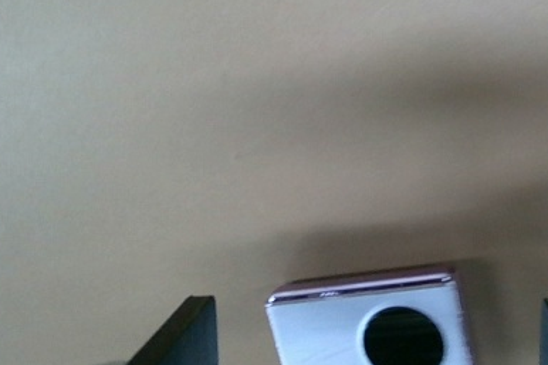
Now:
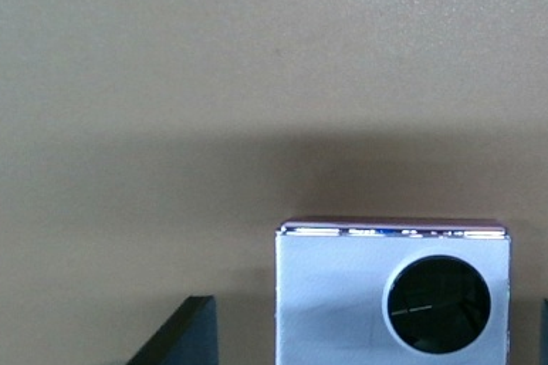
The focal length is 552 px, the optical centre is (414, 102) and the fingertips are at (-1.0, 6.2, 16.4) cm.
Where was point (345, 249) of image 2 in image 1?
[321, 310]
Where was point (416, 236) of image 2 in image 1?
[375, 293]
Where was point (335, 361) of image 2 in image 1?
out of view
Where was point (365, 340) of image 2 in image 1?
out of view
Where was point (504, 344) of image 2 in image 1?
out of view
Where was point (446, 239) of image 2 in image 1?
[399, 293]
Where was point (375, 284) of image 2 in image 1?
[351, 334]
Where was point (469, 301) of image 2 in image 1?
[429, 339]
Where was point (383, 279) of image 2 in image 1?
[356, 329]
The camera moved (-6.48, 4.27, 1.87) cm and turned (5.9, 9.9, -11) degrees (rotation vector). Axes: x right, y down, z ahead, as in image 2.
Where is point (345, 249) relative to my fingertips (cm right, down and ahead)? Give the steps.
Match in image 1: (321, 310)
Lens distortion: small
With the camera's turn undone = (321, 310) rotated by (-5.9, -9.9, 11) degrees = (164, 357)
Parallax in x = 164 - 345 = -181 px
Pixels from centre = 164 - 414 = -250 px
Depth = (focal length * move right - pixels from centre * move ahead) / parallax = (552 * (-6.48) - (-250) * 1.87) / (-181) = (-3576.96 - (-467.5)) / (-181) = -3109.46 / (-181) = 17.2 cm
Right of the camera = (x - centre x) * depth / focal length = (345 - 414) * 17.2 / 552 = -2.1 cm
Down from the camera = (y - centre y) * depth / focal length = (249 - 102) * 17.2 / 552 = 4.6 cm
Offset = (right, down, depth) - fingertips = (-2.1, 4.6, 17.2) - (-1.0, 6.2, 16.4) = (-1.1, -1.6, 0.8) cm
Between the fingers? maybe
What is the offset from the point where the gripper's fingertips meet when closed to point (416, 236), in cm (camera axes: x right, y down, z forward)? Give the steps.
Match in image 1: (375, 293)
Lens distortion: small
With the camera's turn undone = (375, 293) rotated by (-5.9, -9.9, 11) degrees = (229, 345)
Parallax in x = 229 - 416 = -187 px
Pixels from centre = 229 - 414 = -185 px
Depth = (focal length * move right - pixels from centre * move ahead) / parallax = (552 * (-6.48) - (-185) * 1.87) / (-187) = (-3576.96 - (-345.95)) / (-187) = -3231.01 / (-187) = 17.3 cm
Right of the camera = (x - centre x) * depth / focal length = (416 - 414) * 17.3 / 552 = 0.1 cm
Down from the camera = (y - centre y) * depth / focal length = (236 - 102) * 17.3 / 552 = 4.2 cm
Offset = (right, down, depth) - fingertips = (0.1, 4.2, 17.3) - (-1.0, 6.2, 16.4) = (1.1, -2.0, 0.9) cm
Between the fingers? no
